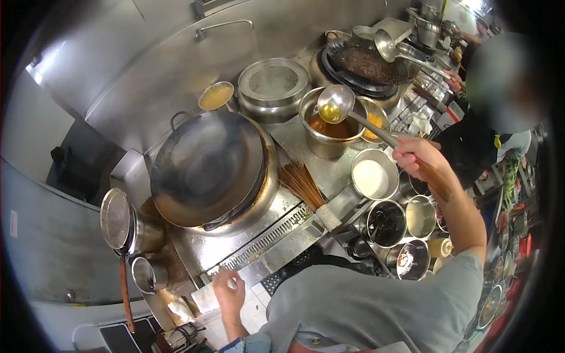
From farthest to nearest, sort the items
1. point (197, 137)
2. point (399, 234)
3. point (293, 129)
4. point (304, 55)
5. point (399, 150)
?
point (304, 55) > point (293, 129) > point (197, 137) > point (399, 234) > point (399, 150)

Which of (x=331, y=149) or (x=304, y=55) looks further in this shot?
(x=304, y=55)

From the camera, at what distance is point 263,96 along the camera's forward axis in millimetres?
719

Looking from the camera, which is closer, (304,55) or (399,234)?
(399,234)

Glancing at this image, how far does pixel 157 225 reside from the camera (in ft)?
2.104

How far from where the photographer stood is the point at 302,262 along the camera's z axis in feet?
4.004

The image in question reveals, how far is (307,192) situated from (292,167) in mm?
110

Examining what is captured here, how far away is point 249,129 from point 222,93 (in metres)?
0.371

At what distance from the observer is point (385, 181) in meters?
0.584

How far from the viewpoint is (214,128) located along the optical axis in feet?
2.132

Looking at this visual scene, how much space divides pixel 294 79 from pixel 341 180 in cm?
49.0

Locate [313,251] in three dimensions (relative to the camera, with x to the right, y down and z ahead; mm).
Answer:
(285, 532, 1212)

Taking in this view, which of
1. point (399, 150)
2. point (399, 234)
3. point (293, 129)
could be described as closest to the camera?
point (399, 150)

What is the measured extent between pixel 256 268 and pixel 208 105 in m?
0.762

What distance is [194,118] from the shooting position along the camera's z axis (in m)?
0.651

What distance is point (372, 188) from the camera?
693 millimetres

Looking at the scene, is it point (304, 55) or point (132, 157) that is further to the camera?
point (304, 55)

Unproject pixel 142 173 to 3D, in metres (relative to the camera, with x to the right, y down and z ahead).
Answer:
(-0.725, -0.029, 0.803)

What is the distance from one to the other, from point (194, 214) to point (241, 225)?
0.604 ft

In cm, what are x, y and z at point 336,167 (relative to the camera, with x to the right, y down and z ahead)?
(24.5, -4.2, 68.0)

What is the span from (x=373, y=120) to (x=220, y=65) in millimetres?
792

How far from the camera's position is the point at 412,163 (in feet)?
0.854

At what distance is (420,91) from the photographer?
68.8 centimetres
